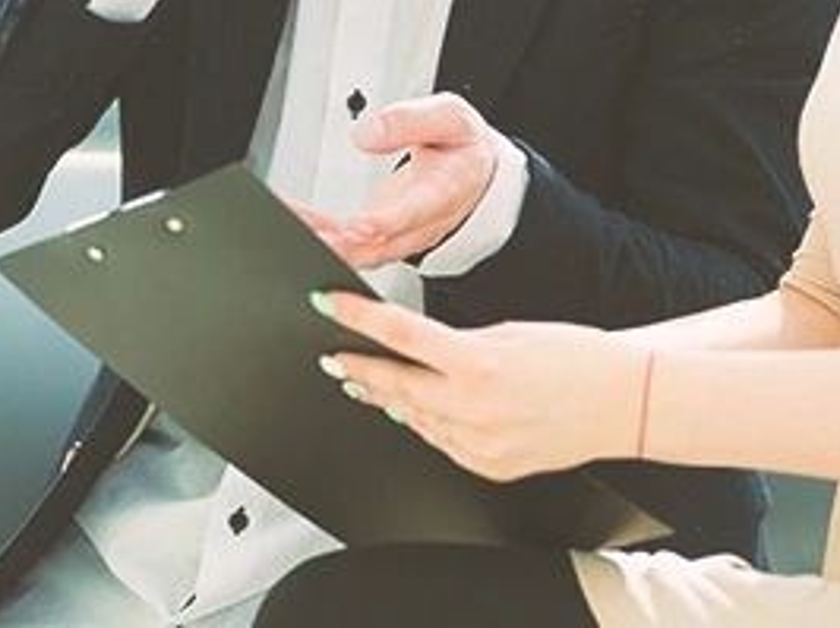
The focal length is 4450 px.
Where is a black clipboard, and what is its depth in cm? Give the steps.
Pixel: (270, 380)
Edge pixels: (74, 228), (630, 544)
Size in the image = sqrt((630 - 74)^2 + (544 - 228)^2) = 640 px
Physical size ≈ 29.0 cm
Distance = focal length * physical size / size in the image = 4450 * 29.0 / 640 = 201.6 cm
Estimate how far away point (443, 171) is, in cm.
228.8
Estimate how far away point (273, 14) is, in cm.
254.6
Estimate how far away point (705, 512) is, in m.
2.481
